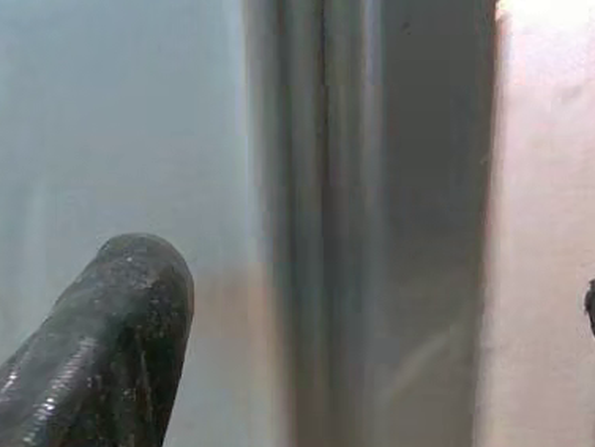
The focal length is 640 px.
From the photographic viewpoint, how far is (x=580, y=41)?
0.70 metres

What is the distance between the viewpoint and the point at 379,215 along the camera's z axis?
0.359 ft

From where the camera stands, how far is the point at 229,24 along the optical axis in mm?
115

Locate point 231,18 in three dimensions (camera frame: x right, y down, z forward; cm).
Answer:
(-1.1, -3.6, 11.4)

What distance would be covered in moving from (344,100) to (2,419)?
2.65 inches

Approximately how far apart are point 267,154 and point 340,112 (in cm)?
1.4

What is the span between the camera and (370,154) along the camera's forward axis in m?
0.10

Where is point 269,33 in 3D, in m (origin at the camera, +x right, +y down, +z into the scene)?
(-0.004, -0.030, 0.105)

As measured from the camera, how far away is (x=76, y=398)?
0.06 m

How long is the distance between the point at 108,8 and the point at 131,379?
0.08 m

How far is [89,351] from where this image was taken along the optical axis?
6.7 cm

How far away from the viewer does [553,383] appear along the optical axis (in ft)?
2.68

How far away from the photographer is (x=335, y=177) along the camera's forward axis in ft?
0.35

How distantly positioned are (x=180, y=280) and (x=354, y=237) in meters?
0.03

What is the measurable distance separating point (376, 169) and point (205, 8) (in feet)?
0.14

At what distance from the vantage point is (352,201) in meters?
0.11

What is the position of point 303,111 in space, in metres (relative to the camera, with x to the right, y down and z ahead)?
(0.001, -0.018, 0.105)
